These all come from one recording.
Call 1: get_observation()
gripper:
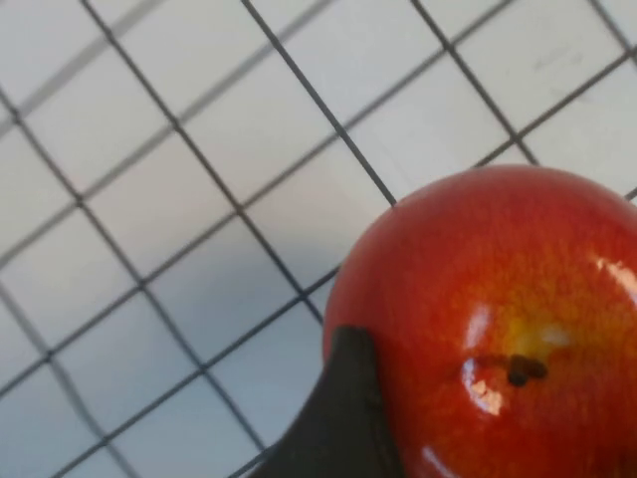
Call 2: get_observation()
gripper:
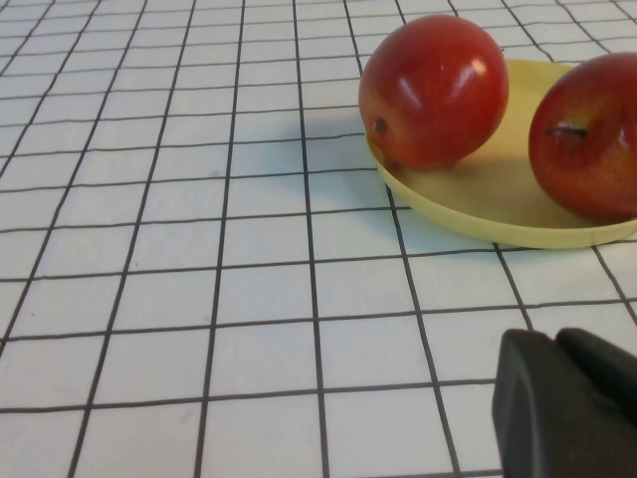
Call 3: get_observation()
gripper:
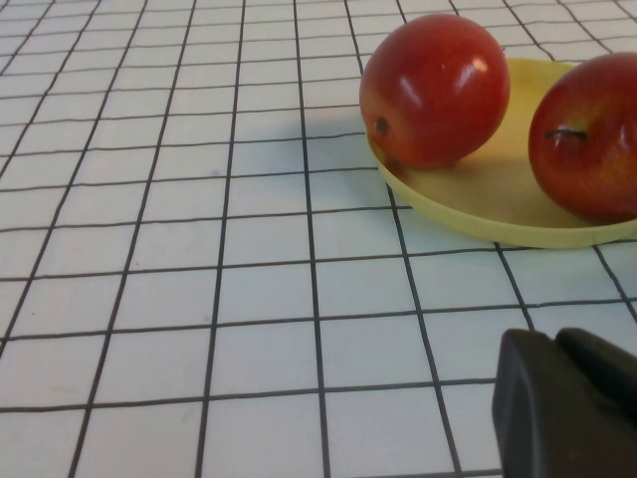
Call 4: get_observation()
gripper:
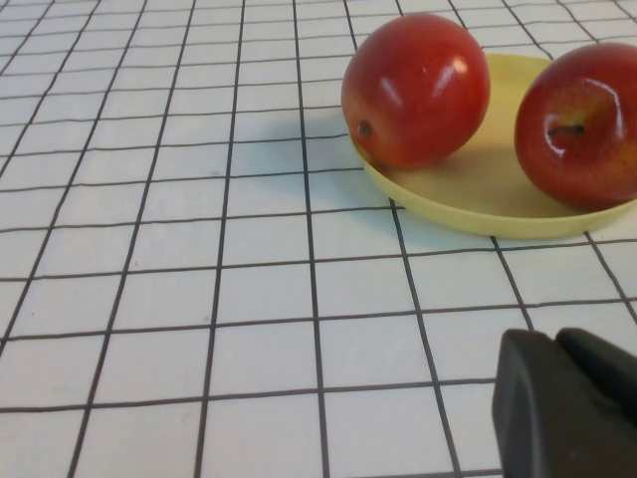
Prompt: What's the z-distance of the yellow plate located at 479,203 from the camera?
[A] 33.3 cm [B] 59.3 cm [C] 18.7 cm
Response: [A]

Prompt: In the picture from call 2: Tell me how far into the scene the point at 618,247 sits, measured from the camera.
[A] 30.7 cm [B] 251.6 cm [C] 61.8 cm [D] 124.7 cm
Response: [A]

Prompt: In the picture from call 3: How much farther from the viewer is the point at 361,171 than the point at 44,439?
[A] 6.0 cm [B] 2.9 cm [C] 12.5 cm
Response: [C]

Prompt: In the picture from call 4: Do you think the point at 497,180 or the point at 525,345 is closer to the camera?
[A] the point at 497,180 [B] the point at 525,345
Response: [B]

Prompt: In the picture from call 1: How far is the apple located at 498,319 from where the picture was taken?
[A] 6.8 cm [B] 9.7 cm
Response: [B]

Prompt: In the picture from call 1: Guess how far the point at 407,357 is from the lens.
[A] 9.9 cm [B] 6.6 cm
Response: [A]

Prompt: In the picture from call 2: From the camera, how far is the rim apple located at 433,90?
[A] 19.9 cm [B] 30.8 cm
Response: [B]

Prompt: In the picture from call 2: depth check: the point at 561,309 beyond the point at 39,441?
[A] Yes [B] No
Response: [A]

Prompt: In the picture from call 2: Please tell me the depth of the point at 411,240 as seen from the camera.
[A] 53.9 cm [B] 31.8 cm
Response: [B]

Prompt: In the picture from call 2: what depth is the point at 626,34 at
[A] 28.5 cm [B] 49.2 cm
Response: [B]

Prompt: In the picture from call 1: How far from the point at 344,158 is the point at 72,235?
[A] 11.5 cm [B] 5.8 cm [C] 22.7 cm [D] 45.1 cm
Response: [A]

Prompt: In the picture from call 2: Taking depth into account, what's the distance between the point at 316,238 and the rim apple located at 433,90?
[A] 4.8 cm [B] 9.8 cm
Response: [B]

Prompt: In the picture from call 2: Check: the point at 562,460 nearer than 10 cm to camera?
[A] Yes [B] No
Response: [A]

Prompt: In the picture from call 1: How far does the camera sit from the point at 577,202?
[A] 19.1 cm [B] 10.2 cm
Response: [B]

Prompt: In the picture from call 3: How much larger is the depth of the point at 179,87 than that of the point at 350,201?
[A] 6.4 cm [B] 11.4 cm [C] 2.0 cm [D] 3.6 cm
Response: [B]

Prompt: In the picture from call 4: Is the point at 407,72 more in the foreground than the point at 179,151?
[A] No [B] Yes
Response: [B]

